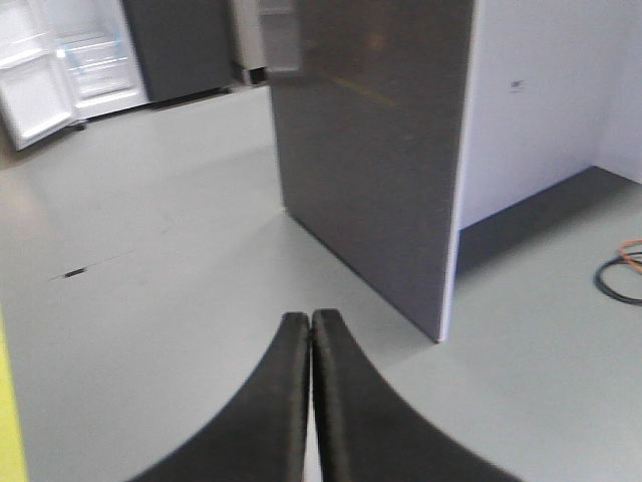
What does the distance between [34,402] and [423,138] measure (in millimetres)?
1079

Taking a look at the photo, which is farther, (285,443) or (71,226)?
(71,226)

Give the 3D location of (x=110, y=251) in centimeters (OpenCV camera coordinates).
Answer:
(-65.5, 10.7, 165.0)

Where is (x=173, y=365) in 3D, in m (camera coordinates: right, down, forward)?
(-0.339, 0.363, 1.243)

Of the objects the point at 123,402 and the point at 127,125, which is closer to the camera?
the point at 123,402

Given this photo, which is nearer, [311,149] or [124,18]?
[311,149]

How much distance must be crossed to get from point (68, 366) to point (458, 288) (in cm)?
105.6

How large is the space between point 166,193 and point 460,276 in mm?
1147

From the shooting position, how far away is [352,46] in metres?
1.134

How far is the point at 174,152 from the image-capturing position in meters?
2.243

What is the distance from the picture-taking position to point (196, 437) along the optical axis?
70mm

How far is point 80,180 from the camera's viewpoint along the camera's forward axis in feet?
6.805

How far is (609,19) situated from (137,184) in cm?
176.8

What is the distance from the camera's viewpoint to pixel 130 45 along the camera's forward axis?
254.2 centimetres

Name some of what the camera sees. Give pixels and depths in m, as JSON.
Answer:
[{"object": "fridge", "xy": [96, 65], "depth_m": 2.541}]

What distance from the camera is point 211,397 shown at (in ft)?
3.802

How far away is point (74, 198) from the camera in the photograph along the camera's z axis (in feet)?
6.417

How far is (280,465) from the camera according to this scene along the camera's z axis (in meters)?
0.062
